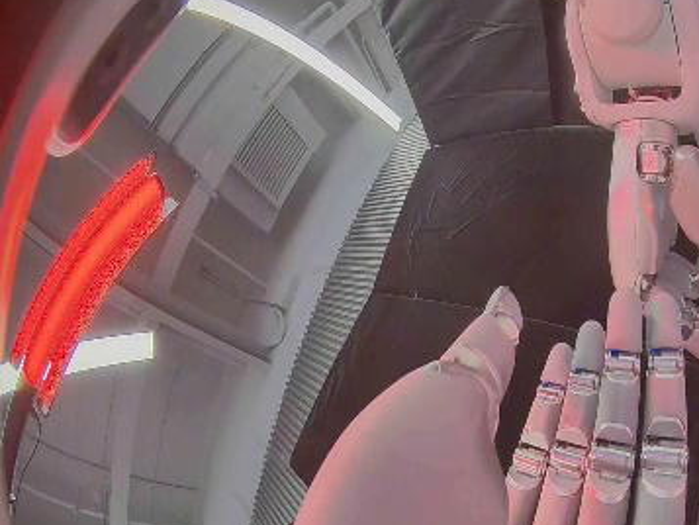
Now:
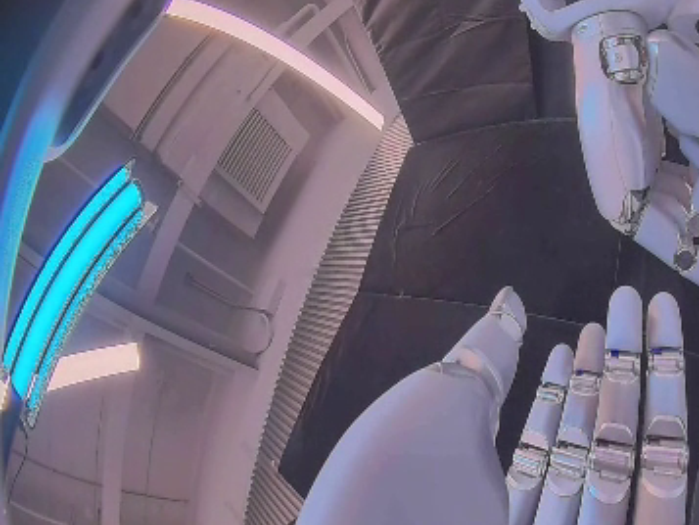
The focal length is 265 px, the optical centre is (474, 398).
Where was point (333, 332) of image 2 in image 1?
[347, 330]
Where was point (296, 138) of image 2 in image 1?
[313, 135]
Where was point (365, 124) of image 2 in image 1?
[381, 124]
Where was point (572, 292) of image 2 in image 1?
[585, 303]
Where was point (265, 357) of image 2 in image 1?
[278, 351]
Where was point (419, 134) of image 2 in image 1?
[436, 137]
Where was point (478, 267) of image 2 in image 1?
[492, 273]
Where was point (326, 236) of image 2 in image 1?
[341, 234]
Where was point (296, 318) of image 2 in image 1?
[310, 314]
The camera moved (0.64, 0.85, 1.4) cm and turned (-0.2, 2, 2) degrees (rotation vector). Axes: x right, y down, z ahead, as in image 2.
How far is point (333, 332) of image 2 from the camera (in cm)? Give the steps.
Same point in image 1: (347, 330)
Lens distortion: too large to triangulate
Estimated depth ≈ 116.3 cm
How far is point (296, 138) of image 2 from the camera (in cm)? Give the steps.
Same point in image 1: (313, 135)
Lens distortion: too large to triangulate
Estimated depth ≈ 133.7 cm
